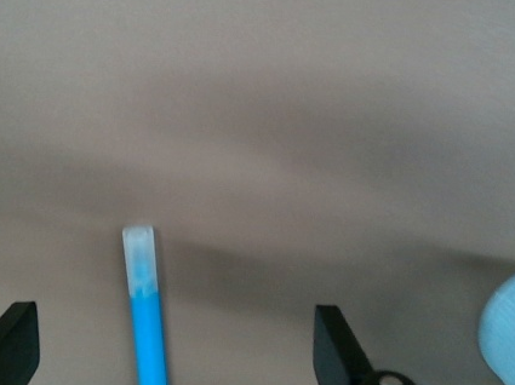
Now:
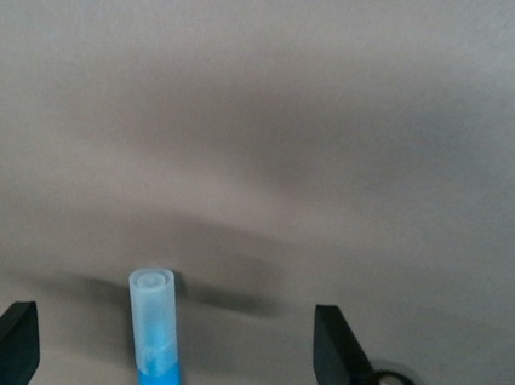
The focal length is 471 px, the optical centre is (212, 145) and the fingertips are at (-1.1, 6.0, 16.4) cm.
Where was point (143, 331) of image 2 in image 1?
[133, 267]
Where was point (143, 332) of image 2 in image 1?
[133, 268]
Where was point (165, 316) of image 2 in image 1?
[148, 258]
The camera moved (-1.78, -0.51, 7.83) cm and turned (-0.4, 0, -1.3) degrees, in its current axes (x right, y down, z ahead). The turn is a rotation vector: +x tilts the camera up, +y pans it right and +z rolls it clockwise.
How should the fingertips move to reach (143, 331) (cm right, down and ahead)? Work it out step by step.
Same point in image 1: (133, 267)
Lens distortion: small
Corrected for the turn = (133, 267) rotated by (0.4, 0, 1.3) degrees = (130, 262)
Shift in y = 262 − 331 = -69 px
Pixels from centre = 262 − 145 = 117 px
Depth = (focal length × move down − pixels from centre × move ahead) / shift = (471 × (-0.51) − 117 × 7.83) / (-69) = (-240.21 − 916.11) / (-69) = -1156.32 / (-69) = 16.8 cm
Right of the camera = (x − centre x) × depth / focal length = (143 − 212) × 16.8 / 471 = -2.5 cm
Down from the camera = (y − centre y) × depth / focal length = (331 − 145) × 16.8 / 471 = 6.6 cm
From the fingertips = (right, down, depth) − fingertips = (-2.5, 6.6, 16.8) − (-1.1, 6.0, 16.4) = (-1.4, 0.6, 0.4) cm
Between the fingers? yes
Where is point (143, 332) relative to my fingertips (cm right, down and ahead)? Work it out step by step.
Same point in image 1: (133, 268)
Lens distortion: small
Corrected for the turn = (133, 268) rotated by (0.4, 0, 1.3) degrees = (130, 263)
Shift in y = 263 − 332 = -69 px
Pixels from centre = 263 − 145 = 118 px
Depth = (focal length × move down − pixels from centre × move ahead) / shift = (471 × (-0.51) − 118 × 7.83) / (-69) = (-240.21 − 923.94) / (-69) = -1164.15 / (-69) = 16.9 cm
Right of the camera = (x − centre x) × depth / focal length = (143 − 212) × 16.9 / 471 = -2.5 cm
Down from the camera = (y − centre y) × depth / focal length = (332 − 145) × 16.9 / 471 = 6.7 cm
From the fingertips = (right, down, depth) − fingertips = (-2.5, 6.7, 16.9) − (-1.1, 6.0, 16.4) = (-1.4, 0.7, 0.5) cm
Between the fingers? yes
